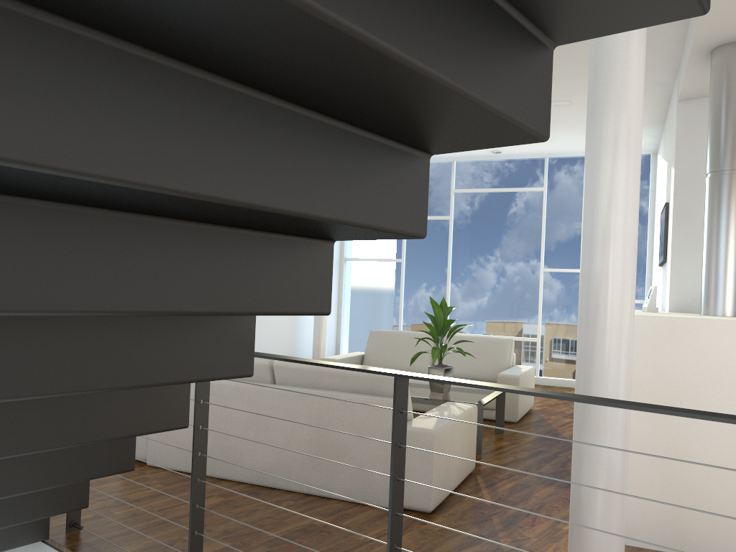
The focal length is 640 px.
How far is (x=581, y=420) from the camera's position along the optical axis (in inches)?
68.8

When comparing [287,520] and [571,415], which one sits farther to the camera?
[571,415]

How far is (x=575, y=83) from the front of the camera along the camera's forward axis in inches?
174

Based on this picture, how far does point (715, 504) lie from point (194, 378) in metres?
1.88

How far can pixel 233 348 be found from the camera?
4.97ft

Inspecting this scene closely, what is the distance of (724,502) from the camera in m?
2.22

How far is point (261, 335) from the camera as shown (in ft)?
19.7

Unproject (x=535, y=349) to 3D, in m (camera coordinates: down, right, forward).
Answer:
(0.61, 1.78, 6.79)

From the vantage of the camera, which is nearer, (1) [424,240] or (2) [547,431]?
(2) [547,431]

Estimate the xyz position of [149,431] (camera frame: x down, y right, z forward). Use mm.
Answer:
(354, -558, 1624)

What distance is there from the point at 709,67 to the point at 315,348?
4315mm

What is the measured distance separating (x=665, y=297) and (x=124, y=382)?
4.05m

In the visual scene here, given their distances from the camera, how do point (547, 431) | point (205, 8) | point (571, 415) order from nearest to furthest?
point (205, 8) → point (547, 431) → point (571, 415)

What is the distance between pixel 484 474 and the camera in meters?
3.20

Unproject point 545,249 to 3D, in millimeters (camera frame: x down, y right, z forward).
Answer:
(-464, 1891, 6773)

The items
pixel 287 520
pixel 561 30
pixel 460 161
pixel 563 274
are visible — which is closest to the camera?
pixel 561 30

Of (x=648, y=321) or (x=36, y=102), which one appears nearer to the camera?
(x=36, y=102)

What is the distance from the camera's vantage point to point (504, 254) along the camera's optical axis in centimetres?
693

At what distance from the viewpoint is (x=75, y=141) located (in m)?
0.70

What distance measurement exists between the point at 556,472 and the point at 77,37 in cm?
313

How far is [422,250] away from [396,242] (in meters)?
0.33

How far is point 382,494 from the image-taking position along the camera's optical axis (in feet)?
8.59

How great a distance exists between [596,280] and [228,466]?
1911 mm
